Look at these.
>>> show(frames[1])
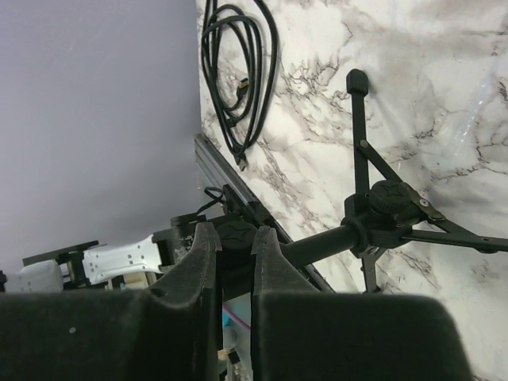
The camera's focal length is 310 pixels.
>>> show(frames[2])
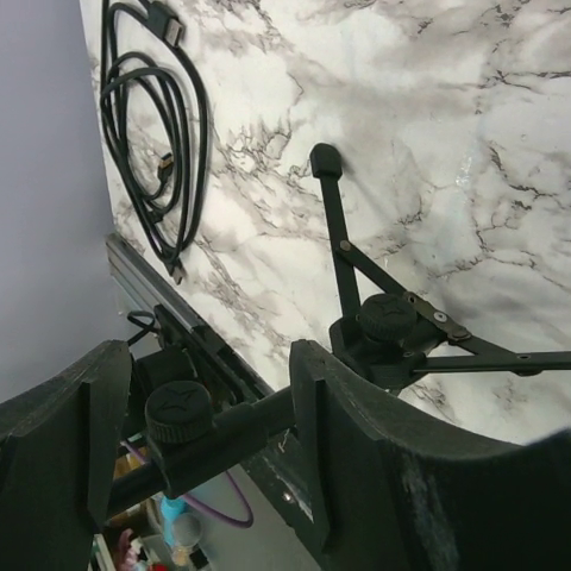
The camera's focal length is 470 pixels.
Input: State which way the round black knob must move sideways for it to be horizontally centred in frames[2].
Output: right
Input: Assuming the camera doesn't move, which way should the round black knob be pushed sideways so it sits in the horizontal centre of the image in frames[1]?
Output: left
